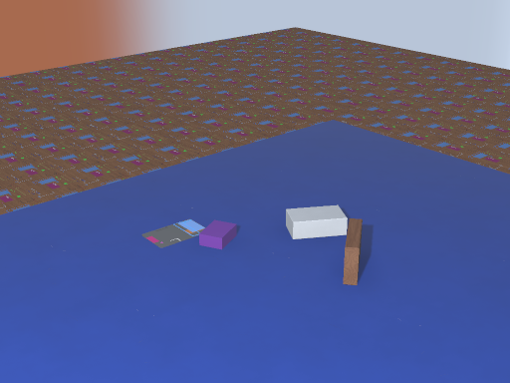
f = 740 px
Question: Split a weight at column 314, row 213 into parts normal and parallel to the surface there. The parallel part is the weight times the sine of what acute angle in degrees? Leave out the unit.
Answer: 0

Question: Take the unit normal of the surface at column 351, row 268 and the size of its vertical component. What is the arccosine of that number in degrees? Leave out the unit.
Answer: 90

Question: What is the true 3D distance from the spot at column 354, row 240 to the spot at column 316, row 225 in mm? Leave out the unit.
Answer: 126

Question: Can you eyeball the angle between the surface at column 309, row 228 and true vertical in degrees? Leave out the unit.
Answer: 0

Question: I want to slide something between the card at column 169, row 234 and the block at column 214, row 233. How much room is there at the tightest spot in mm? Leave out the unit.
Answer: 6

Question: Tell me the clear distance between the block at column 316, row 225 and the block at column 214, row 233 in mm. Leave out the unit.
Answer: 76

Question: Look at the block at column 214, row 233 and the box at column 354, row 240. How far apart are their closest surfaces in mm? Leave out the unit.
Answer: 164

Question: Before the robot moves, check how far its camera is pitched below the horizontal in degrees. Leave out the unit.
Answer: 23

